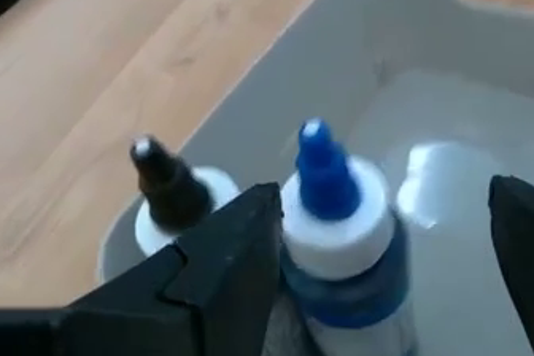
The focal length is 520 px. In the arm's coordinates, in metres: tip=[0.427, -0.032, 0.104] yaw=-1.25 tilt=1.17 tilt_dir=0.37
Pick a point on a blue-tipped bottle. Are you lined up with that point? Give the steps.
Blue-tipped bottle: pixel (339, 240)
Spot straight below the gripper: (386, 244)
Offset right in the image ≈ -0.011 m
Offset up in the image ≈ -0.003 m
Image right, in the arm's axes = (cos(yaw), sin(yaw)) = (cos(-1.25), sin(-1.25)) = (0.315, -0.949)
Image up, in the arm's axes = (-sin(yaw), cos(yaw)) = (0.949, 0.315)
Move = offset right * image right + offset up * image up = -0.011 * (0.315, -0.949) + (-0.003) * (0.949, 0.315) = (-0.006, 0.009) m
Target = tip + move = (0.427, -0.032) + (-0.006, 0.009) = (0.421, -0.023) m
Length of the move = sqrt((-0.006)^2 + 0.009^2) = 0.011 m
Lined up (within 0.02 m)? 0.011 < 0.02, so yes
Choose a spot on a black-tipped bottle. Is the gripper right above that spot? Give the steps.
Black-tipped bottle: pixel (175, 193)
Spot straight below the gripper: (386, 244)
Offset right in the image ≈ -0.046 m
Offset up in the image ≈ 0.004 m
Image right, in the arm's axes = (cos(yaw), sin(yaw)) = (cos(-1.25), sin(-1.25)) = (0.315, -0.949)
Image up, in the arm's axes = (-sin(yaw), cos(yaw)) = (0.949, 0.315)
Move = offset right * image right + offset up * image up = -0.046 * (0.315, -0.949) + 0.004 * (0.949, 0.315) = (-0.011, 0.045) m
Target = tip + move = (0.427, -0.032) + (-0.011, 0.045) = (0.416, 0.013) m
Length of the move = sqrt((-0.011)^2 + 0.045^2) = 0.046 m
Lined up (within 0.02 m)? 0.046 >= 0.02, so no
